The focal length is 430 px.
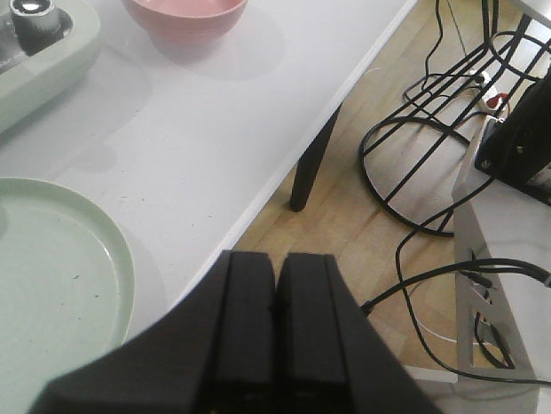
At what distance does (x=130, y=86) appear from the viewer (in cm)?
41.3

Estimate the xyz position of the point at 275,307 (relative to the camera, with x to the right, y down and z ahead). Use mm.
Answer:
(0, 21, 94)

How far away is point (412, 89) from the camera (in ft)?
5.50

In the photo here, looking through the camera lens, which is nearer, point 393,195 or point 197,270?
point 197,270

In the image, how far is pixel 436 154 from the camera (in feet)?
4.98

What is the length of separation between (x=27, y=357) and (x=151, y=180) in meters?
0.15

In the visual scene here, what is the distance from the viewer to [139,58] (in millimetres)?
434

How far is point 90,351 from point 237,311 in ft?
0.77

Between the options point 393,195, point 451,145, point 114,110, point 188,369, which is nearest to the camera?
point 188,369

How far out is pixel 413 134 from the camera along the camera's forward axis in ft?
5.08

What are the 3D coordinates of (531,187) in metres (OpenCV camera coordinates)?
(0.254, -0.019, 0.434)

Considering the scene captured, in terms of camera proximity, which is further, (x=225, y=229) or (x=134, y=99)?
(x=134, y=99)

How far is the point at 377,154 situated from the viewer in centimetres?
147.1

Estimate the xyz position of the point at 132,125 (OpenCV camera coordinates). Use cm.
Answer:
(-12.8, -7.3, 39.1)

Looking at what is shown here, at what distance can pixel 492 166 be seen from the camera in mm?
431

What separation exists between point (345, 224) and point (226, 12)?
0.98 m

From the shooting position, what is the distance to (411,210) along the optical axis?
137.3cm

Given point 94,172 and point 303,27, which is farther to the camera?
point 303,27

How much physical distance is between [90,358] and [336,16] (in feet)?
1.50

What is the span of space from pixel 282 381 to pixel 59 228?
29.6 centimetres

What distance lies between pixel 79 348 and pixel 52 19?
0.25 m

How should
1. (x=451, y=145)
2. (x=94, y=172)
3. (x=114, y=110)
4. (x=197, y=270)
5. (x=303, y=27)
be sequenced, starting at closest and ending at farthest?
(x=197, y=270) < (x=94, y=172) < (x=114, y=110) < (x=303, y=27) < (x=451, y=145)

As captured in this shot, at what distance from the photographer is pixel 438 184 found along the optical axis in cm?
145.1
